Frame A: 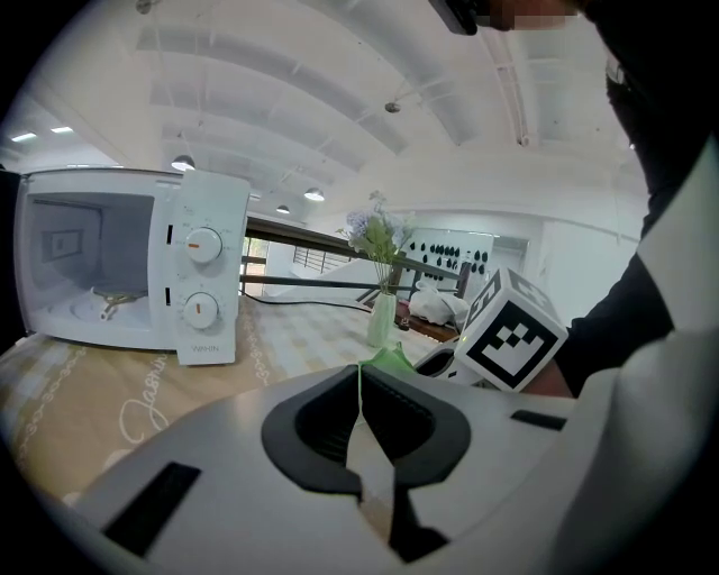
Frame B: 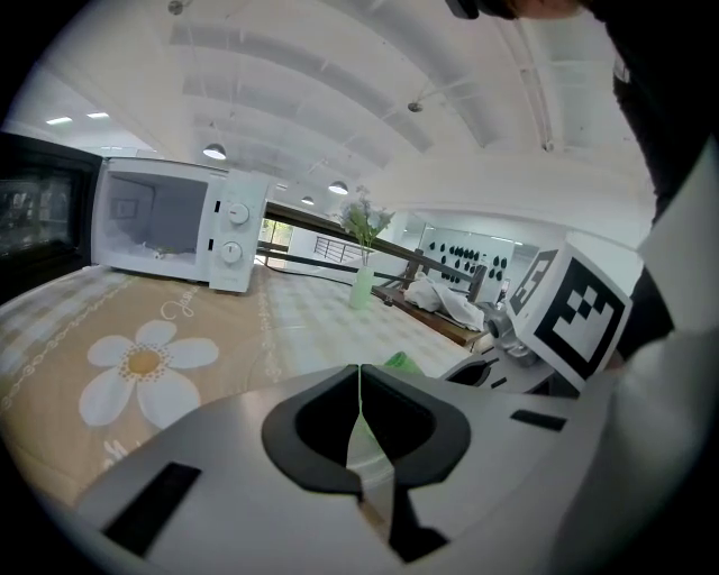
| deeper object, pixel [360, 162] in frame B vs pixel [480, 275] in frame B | pixel [360, 162] in frame B |
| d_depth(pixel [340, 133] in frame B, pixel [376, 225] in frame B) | 272.0 centimeters |
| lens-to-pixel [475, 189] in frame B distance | 245.7 centimeters |
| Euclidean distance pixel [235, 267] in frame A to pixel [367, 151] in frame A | 451.0 centimeters |
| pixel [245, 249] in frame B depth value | 30.2 centimeters |
